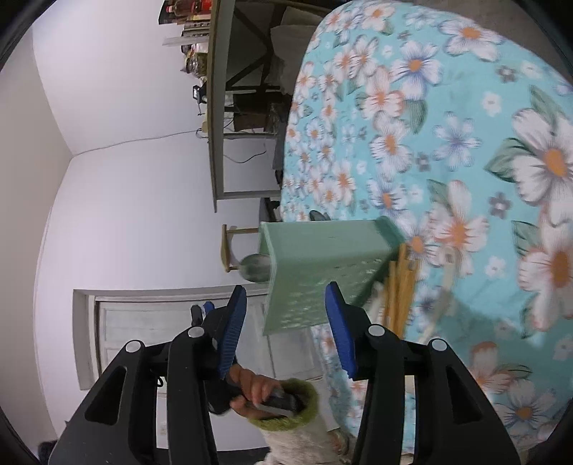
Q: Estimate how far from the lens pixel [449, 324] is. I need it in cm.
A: approx. 13.8 cm
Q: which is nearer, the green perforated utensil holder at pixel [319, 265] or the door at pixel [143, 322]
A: the green perforated utensil holder
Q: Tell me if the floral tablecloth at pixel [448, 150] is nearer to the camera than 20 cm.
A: yes
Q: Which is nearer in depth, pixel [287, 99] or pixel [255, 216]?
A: pixel [287, 99]
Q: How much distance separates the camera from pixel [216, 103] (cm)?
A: approx. 61.4 cm
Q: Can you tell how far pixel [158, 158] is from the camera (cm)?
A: approx. 184.6 cm
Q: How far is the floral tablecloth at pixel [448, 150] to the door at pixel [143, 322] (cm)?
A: approx. 199.0 cm
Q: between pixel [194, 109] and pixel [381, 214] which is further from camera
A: pixel [194, 109]
